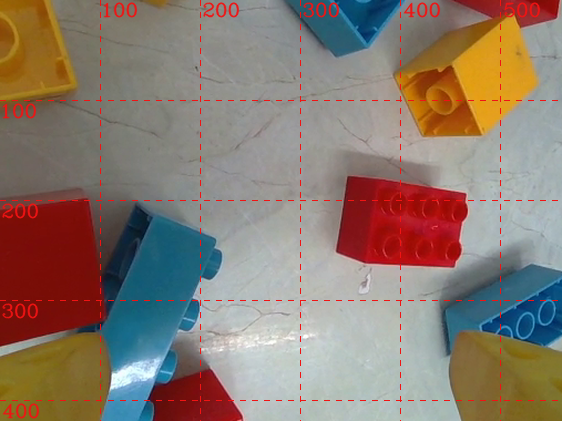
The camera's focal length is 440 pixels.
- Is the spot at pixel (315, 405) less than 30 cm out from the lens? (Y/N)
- Y.
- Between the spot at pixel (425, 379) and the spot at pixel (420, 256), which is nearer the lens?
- The spot at pixel (420, 256) is in front.
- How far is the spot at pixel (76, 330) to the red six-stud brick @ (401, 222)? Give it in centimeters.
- It comes to 11.7 cm.
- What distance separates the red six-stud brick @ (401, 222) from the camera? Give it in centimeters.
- Somewhere near 16.7 cm.
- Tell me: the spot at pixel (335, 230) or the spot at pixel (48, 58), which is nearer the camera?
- That would be the spot at pixel (48, 58).
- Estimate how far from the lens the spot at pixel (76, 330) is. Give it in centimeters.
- Roughly 12.8 cm from the viewpoint.
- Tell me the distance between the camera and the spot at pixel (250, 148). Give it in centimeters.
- It's roughly 15.5 cm from the lens.
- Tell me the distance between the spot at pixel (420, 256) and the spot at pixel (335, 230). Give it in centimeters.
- Approximately 3.4 cm.
